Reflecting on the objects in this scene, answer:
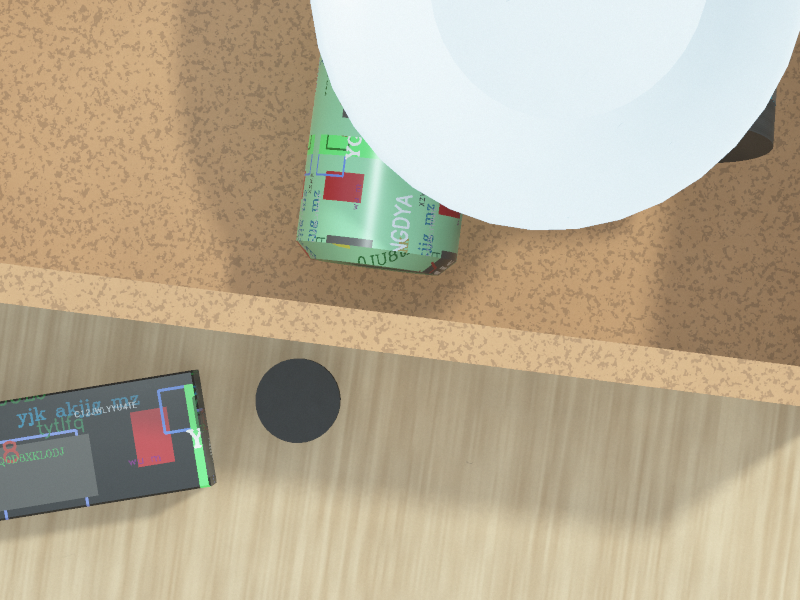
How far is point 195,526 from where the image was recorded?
1.14 m

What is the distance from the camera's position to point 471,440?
1.14m

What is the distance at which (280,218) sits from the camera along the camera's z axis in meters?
1.14

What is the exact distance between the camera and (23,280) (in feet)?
3.35

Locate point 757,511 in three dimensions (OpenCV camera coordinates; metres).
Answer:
(0.140, 0.083, 1.139)

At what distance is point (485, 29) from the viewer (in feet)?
3.46

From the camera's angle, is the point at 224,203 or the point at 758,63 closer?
the point at 758,63

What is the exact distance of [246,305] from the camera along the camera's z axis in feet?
3.35

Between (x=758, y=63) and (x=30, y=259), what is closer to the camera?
(x=758, y=63)

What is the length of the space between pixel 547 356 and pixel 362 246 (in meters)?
0.10

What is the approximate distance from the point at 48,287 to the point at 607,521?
0.830 ft

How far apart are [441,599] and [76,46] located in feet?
0.85

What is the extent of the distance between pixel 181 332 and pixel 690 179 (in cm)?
23.5

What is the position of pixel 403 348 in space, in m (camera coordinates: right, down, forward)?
(0.001, 0.017, 1.020)

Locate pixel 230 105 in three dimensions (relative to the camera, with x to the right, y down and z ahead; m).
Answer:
(-0.066, -0.076, 1.139)

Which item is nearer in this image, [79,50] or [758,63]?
[758,63]

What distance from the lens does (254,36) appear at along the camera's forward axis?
1140 millimetres

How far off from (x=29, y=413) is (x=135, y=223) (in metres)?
0.09

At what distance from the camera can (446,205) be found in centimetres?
104.1

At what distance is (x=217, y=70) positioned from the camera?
1.14 metres

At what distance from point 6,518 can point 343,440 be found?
0.14 metres
